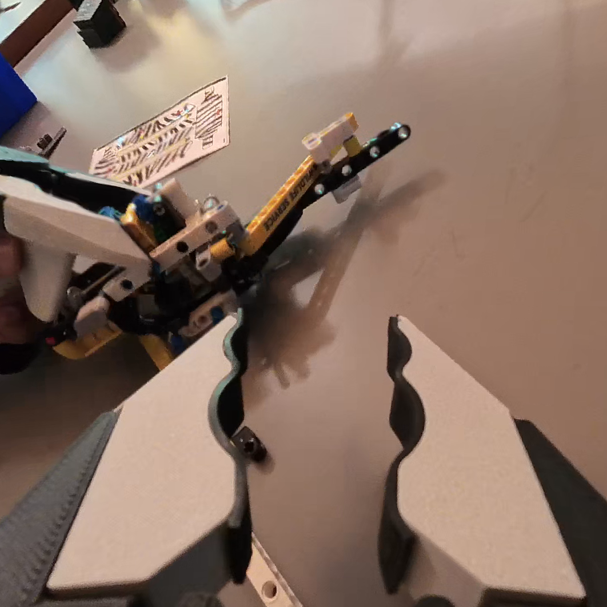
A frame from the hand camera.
Operator: Distance of the small black pin at (252, 447) from the lens? Answer in a sentence.
Robot: The small black pin at (252, 447) lies at roughly 18.2 centimeters from the camera.
Operator: Can you tell how far point (432, 351) is from the camera? Answer in a sentence.
Robot: From the look of it, point (432, 351) is 11.1 centimeters from the camera.
Operator: point (164, 543) vs point (419, 288), which is further away
Answer in a sentence.
Robot: Between point (164, 543) and point (419, 288), the object deeper in the scene is point (419, 288).
Operator: What is the depth value of point (6, 47)? Answer in a sentence.
Robot: From where the picture was taken, point (6, 47) is about 79.4 centimeters away.
Operator: Point (551, 324) — depth? Answer in a sentence.
Robot: Seen from the camera, point (551, 324) lies at a depth of 16.4 centimeters.
Operator: Does point (393, 35) appear deeper in the image than point (52, 554)?
Robot: yes
